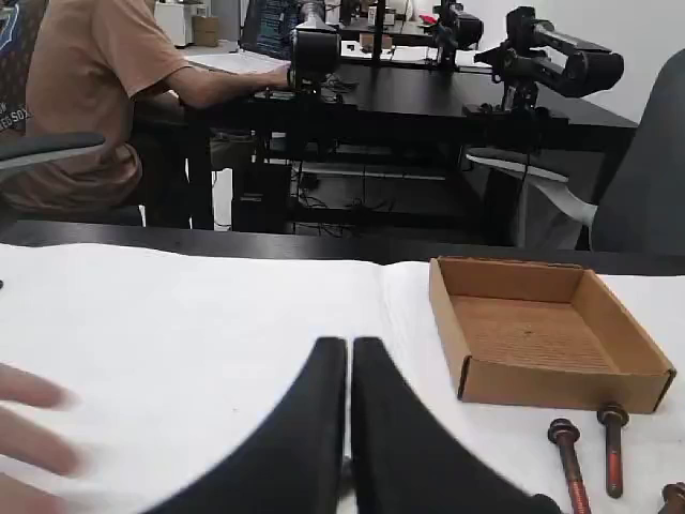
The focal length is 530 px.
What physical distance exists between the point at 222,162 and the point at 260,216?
20.7 centimetres

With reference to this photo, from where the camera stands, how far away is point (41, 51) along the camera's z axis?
1162mm

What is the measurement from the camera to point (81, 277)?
50.0 cm

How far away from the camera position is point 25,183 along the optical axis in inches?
50.28

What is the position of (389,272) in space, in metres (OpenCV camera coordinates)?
(0.048, 0.041, 0.555)

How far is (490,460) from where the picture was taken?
13.48 inches

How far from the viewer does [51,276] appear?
49.6cm

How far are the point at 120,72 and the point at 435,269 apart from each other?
0.99 metres

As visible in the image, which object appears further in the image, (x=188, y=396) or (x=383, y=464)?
(x=188, y=396)

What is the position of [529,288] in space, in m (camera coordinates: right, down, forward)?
(0.182, 0.054, 0.520)

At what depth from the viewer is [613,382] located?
0.38 metres

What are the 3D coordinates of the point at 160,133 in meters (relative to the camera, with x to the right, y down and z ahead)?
(-0.512, -0.281, 1.482)

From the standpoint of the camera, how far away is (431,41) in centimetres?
239.0

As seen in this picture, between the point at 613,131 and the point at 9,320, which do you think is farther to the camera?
the point at 613,131

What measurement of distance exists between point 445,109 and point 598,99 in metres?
0.54

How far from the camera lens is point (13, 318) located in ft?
1.43

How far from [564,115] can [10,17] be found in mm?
1351

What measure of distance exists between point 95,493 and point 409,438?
0.29m

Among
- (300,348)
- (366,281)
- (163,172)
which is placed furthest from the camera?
(163,172)

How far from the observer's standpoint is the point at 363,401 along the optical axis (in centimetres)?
9.2

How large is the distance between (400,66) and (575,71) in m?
1.09

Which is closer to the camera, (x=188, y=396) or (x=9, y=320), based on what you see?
(x=188, y=396)

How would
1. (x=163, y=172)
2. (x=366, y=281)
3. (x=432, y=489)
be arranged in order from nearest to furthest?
(x=432, y=489), (x=366, y=281), (x=163, y=172)
